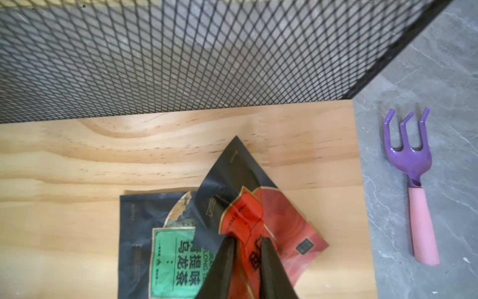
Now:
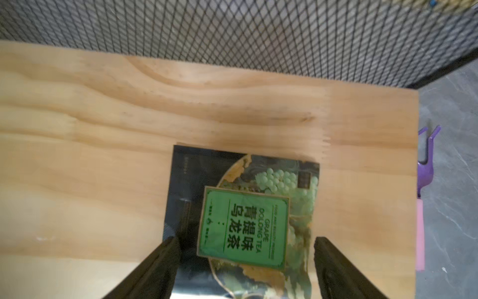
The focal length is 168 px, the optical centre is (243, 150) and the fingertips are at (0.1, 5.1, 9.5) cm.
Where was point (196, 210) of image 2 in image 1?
[146, 253]
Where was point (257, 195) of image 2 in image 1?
[200, 228]
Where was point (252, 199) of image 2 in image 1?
[196, 233]
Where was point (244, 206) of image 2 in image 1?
[190, 241]
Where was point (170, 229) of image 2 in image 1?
[125, 275]
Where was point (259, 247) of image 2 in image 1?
[205, 279]
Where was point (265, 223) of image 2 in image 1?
[209, 254]
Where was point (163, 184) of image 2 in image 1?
[115, 234]
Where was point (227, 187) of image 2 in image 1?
[172, 226]
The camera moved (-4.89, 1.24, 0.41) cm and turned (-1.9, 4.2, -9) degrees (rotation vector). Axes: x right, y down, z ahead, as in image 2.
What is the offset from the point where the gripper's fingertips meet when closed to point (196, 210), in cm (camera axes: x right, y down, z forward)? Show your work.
Match in image 1: (146, 253)
Lens distortion: small
Corrected for the turn = (146, 253) rotated by (1.9, -4.2, 9) degrees = (116, 233)
Disparity in x = 116 − 196 = -80 px
Pixels from centre = 116 − 243 = -127 px
Depth = (focal length × move right − pixels from centre × move ahead) / disparity = (168 × (-4.89) − (-127) × 0.41) / (-80) = (-821.52 − (-52.07)) / (-80) = -769.45 / (-80) = 9.6 cm
Right of the camera ≈ -2.7 cm
Down from the camera ≈ 3.2 cm
From the fingertips = (right, down, depth) − fingertips = (-2.7, 3.2, 9.6) − (0.1, 5.1, 9.5) = (-2.8, -1.9, 0.1) cm
Would closing now pinch that exact spot? maybe
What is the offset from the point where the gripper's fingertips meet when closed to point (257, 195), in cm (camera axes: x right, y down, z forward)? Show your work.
Match in image 1: (200, 228)
Lens distortion: small
Corrected for the turn = (200, 228) rotated by (1.9, -4.2, 9) degrees = (176, 214)
Disparity in x = 176 − 257 = -81 px
Pixels from centre = 176 − 243 = -67 px
Depth = (focal length × move right − pixels from centre × move ahead) / disparity = (168 × (-4.89) − (-67) × 0.41) / (-81) = (-821.52 − (-27.47)) / (-81) = -794.05 / (-81) = 9.8 cm
Right of the camera = (x − centre x) × depth / focal length = (257 − 243) × 9.8 / 168 = 0.8 cm
Down from the camera = (y − centre y) × depth / focal length = (195 − 150) × 9.8 / 168 = 2.6 cm
From the fingertips = (right, down, depth) − fingertips = (0.8, 2.6, 9.8) − (0.1, 5.1, 9.5) = (0.7, -2.5, 0.3) cm
Would closing now pinch that exact spot? no
